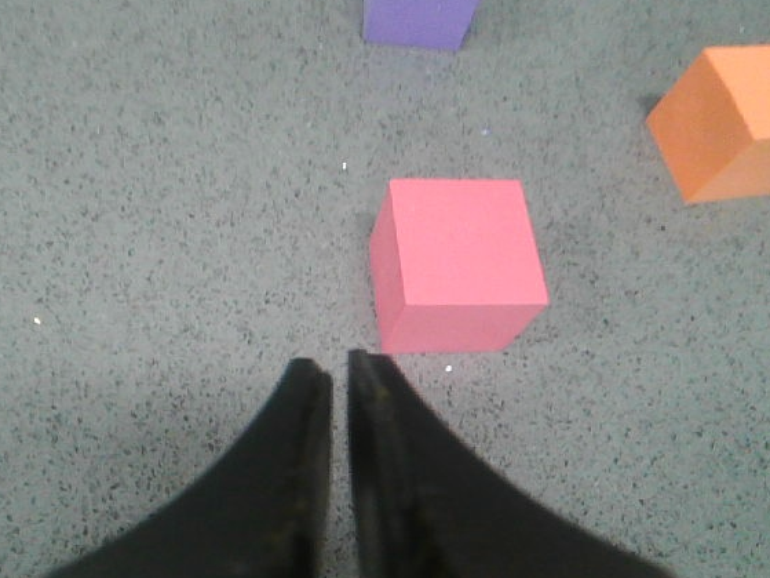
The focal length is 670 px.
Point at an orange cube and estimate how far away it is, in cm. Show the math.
Position in the image: (712, 126)
Opposite edges: (712, 47), (712, 199)
Span in the image = 199 − 47 = 152 px
Actual span ≈ 8.3 cm
Depth = focal length × actual span / span in the image = 670 × 8.3 / 152 = 36.6 cm
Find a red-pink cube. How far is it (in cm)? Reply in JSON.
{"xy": [458, 277], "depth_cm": 27.7}
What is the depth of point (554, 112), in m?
0.409
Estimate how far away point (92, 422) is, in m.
0.292
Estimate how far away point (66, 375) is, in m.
0.300
